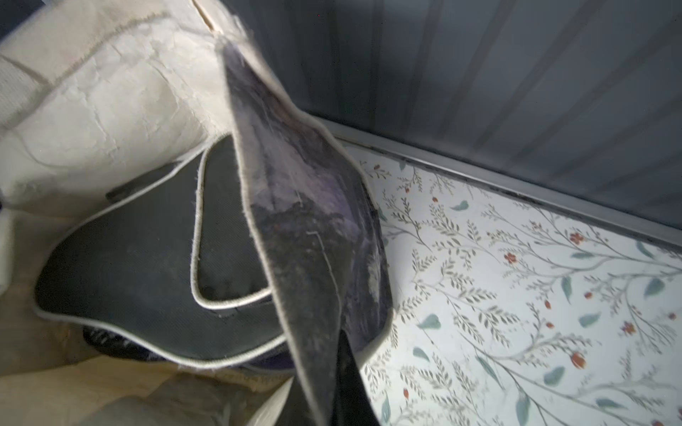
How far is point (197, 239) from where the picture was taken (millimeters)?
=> 170 millimeters.
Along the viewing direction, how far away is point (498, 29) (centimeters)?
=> 20.7 centimeters.
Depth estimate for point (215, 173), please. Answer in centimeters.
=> 19.3 centimeters.
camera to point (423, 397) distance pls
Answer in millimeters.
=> 303 millimeters.
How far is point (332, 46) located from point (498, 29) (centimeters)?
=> 17.5 centimeters.
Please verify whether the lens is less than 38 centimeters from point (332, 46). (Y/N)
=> Y.
